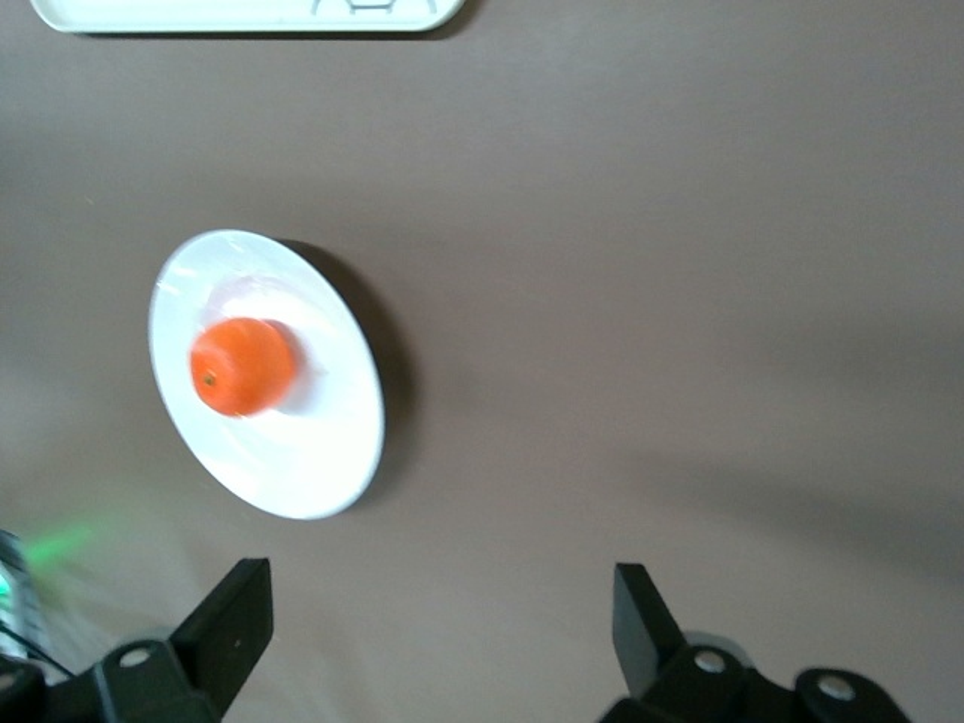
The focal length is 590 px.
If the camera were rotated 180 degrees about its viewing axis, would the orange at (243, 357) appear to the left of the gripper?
no
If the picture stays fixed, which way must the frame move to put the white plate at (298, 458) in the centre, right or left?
left
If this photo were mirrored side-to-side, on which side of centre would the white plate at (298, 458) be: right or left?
right
